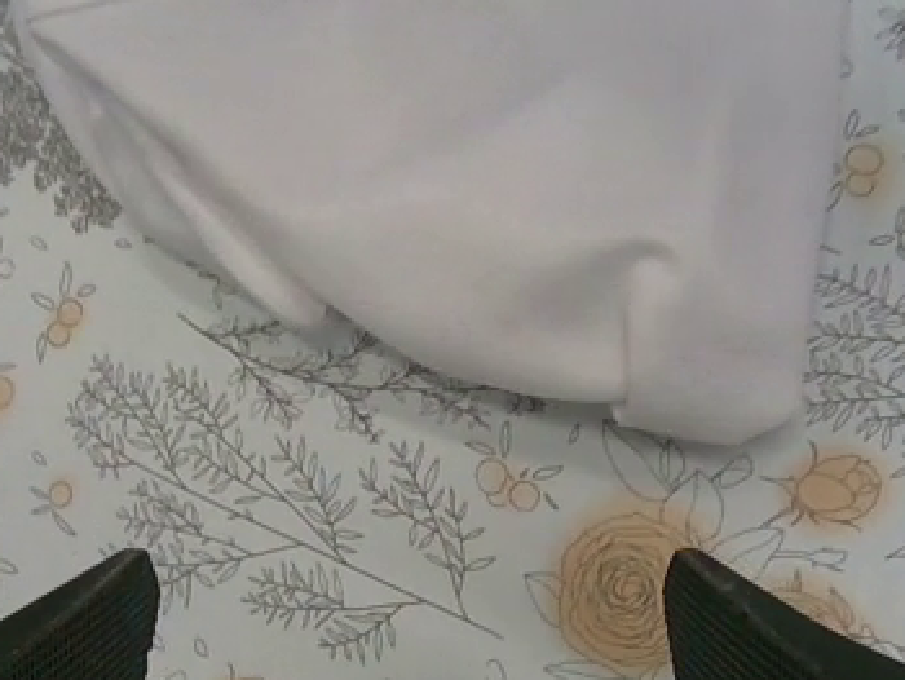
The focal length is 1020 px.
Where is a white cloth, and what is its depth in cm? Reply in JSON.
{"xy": [477, 81], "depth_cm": 25.3}
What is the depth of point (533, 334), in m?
0.240
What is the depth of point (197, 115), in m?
0.255
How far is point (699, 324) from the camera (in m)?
0.229
